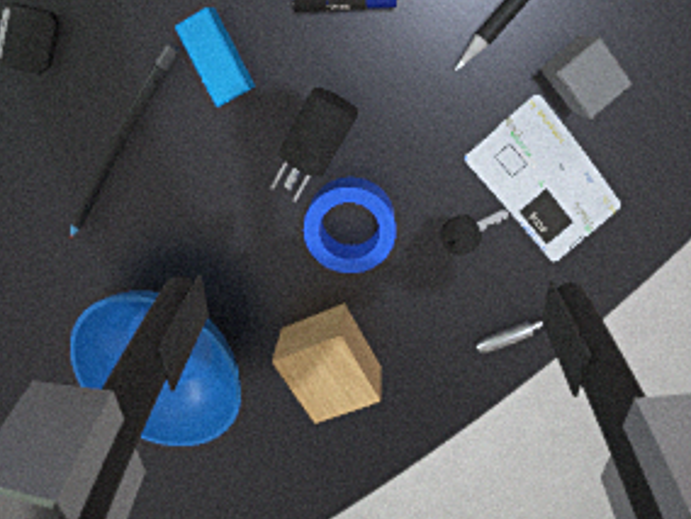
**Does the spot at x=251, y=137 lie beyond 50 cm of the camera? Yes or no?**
No

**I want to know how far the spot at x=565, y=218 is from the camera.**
It's roughly 28.0 cm from the lens.

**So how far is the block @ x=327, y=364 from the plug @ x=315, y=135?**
About 12.7 cm, straight-line.

